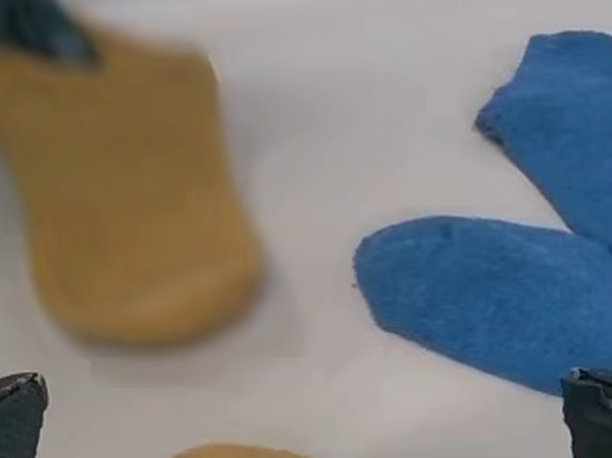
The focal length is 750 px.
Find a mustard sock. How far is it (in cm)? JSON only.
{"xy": [143, 249], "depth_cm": 24.1}
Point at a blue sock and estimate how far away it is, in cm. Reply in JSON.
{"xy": [605, 126], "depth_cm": 29.5}
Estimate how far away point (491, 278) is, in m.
0.241
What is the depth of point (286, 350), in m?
0.228
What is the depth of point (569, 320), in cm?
23.6
